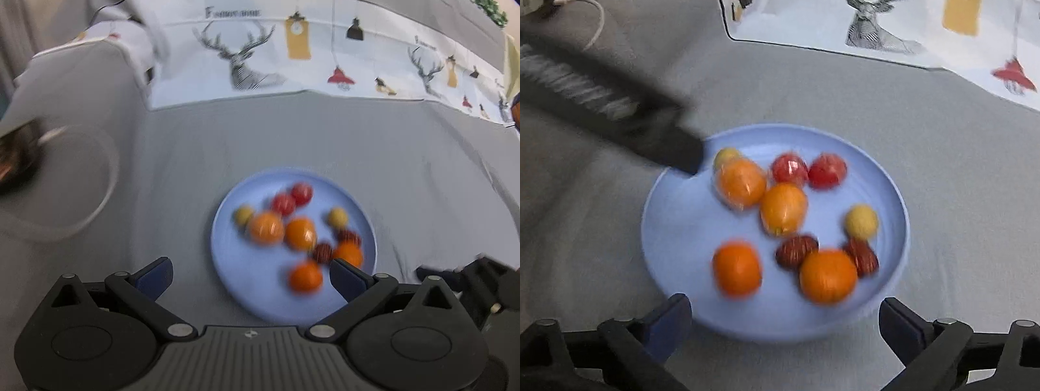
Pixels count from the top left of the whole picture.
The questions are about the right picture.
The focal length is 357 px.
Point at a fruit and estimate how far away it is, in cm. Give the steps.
Location: (783, 208)
Endpoints: (783, 182), (783, 236)
Span in pixels = 236 - 182 = 54 px
Real span ≈ 4.2 cm
Depth = focal length × real span / span in pixels = 357 × 4.2 / 54 = 27.8 cm
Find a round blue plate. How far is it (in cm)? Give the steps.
Location: (676, 231)
Endpoints: (640, 233), (911, 233)
Span in pixels = 911 - 640 = 271 px
Real span ≈ 19.7 cm
Depth = focal length × real span / span in pixels = 357 × 19.7 / 271 = 26.0 cm
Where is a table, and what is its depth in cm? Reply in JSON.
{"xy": [1002, 194], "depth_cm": 30.6}
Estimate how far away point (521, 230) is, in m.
0.243
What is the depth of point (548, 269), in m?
0.252
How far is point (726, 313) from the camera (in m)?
0.229
